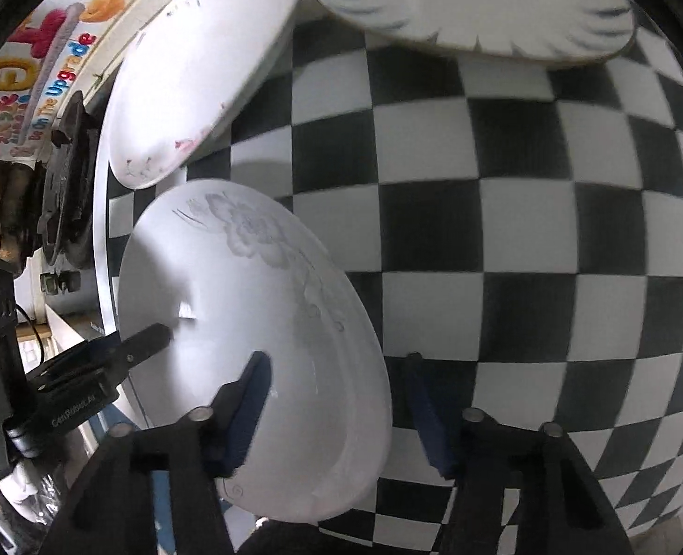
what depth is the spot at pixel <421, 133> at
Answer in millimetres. about 100mm
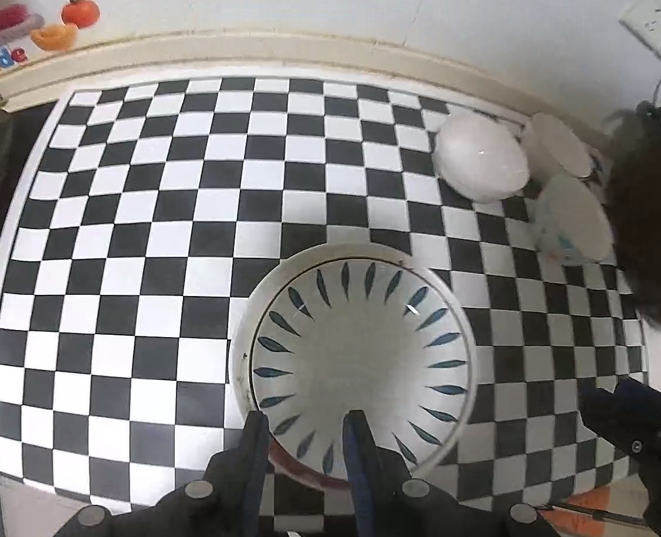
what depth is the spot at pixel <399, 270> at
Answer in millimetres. about 286mm
